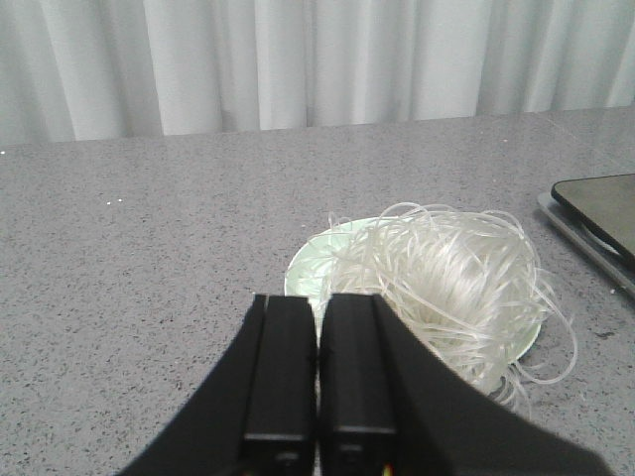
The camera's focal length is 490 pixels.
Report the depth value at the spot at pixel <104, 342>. 13.6 inches
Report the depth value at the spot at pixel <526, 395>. 11.9 inches
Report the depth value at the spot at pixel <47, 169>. 23.1 inches
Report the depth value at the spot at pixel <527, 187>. 20.8 inches
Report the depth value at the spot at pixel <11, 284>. 15.8 inches
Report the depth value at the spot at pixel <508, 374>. 12.4 inches
